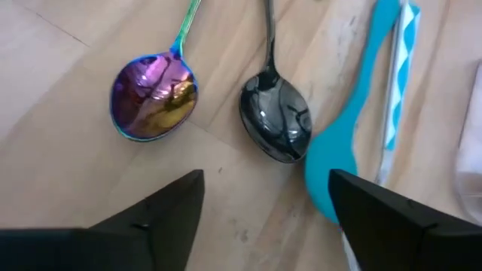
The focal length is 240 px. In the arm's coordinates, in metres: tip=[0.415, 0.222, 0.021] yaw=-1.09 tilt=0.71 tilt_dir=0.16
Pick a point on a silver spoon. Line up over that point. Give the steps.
Silver spoon: pixel (275, 120)
Going straight down, the gripper lands at: (258, 179)
Error right in the image: about 0.003 m
Error up in the image: about 0.025 m
Image right, in the arm's axes = (cos(yaw), sin(yaw)) = (cos(-1.09), sin(-1.09)) = (0.462, -0.887)
Image up, in the arm's axes = (-sin(yaw), cos(yaw)) = (0.887, 0.462)
Move = error right * image right + error up * image up = 0.003 * (0.462, -0.887) + 0.025 * (0.887, 0.462) = (0.024, 0.009) m
Target = tip + move = (0.415, 0.222) + (0.024, 0.009) = (0.439, 0.231) m
Length of the move = sqrt(0.024^2 + 0.009^2) = 0.026 m
Lined up before the move (within 0.02 m)? 0.026 >= 0.02, so no
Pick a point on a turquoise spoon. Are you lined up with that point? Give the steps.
Turquoise spoon: pixel (340, 153)
Going straight down, the gripper lands at: (258, 179)
Error right in the image: about 0.045 m
Error up in the image: about 0.015 m
Image right, in the arm's axes = (cos(yaw), sin(yaw)) = (cos(-1.09), sin(-1.09)) = (0.462, -0.887)
Image up, in the arm's axes = (-sin(yaw), cos(yaw)) = (0.887, 0.462)
Move = error right * image right + error up * image up = 0.045 * (0.462, -0.887) + 0.015 * (0.887, 0.462) = (0.034, -0.033) m
Target = tip + move = (0.415, 0.222) + (0.034, -0.033) = (0.449, 0.189) m
Length of the move = sqrt(0.034^2 + (-0.033)^2) = 0.047 m
Lined up (within 0.02 m)? 0.047 >= 0.02, so no
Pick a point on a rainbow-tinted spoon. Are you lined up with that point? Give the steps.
Rainbow-tinted spoon: pixel (154, 95)
Going straight down, the gripper lands at: (258, 179)
Error right in the image: about -0.050 m
Error up in the image: about 0.029 m
Image right, in the arm's axes = (cos(yaw), sin(yaw)) = (cos(-1.09), sin(-1.09)) = (0.462, -0.887)
Image up, in the arm's axes = (-sin(yaw), cos(yaw)) = (0.887, 0.462)
Move = error right * image right + error up * image up = -0.050 * (0.462, -0.887) + 0.029 * (0.887, 0.462) = (0.003, 0.058) m
Target = tip + move = (0.415, 0.222) + (0.003, 0.058) = (0.418, 0.280) m
Length of the move = sqrt(0.003^2 + 0.058^2) = 0.058 m
Lined up (within 0.02 m)? 0.058 >= 0.02, so no
